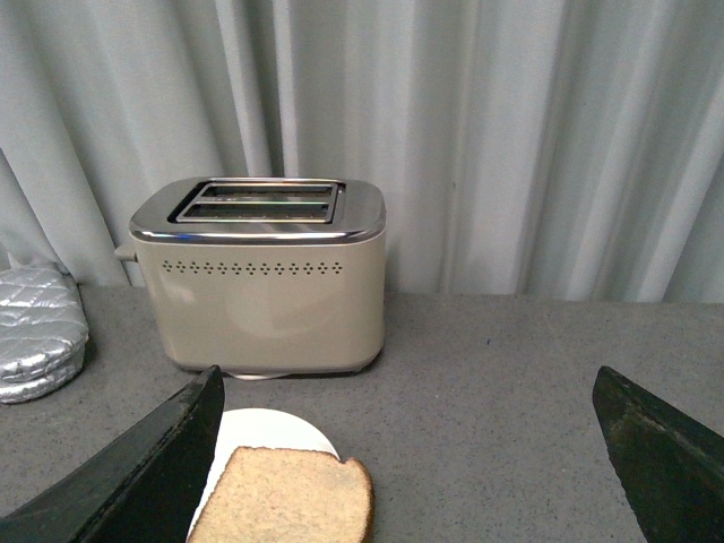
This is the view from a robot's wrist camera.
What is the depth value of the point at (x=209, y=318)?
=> That's 17.9 inches.
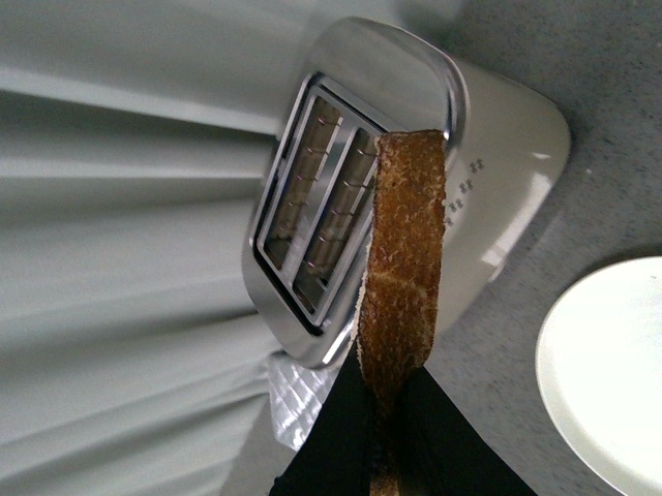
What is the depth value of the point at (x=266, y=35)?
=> That's 14.6 inches.
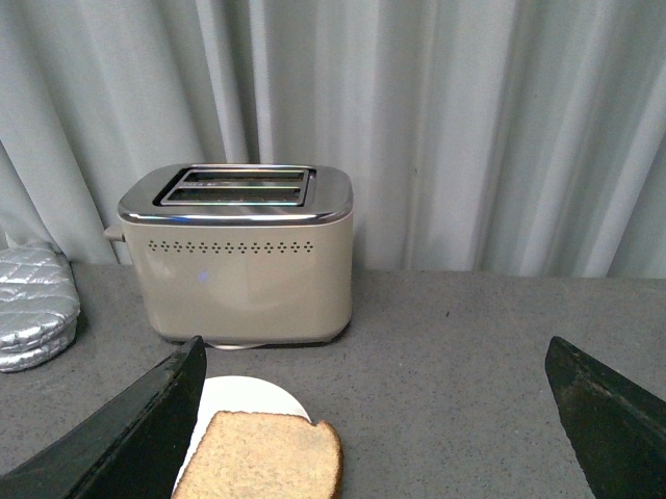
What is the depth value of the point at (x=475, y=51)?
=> That's 20.0 inches.
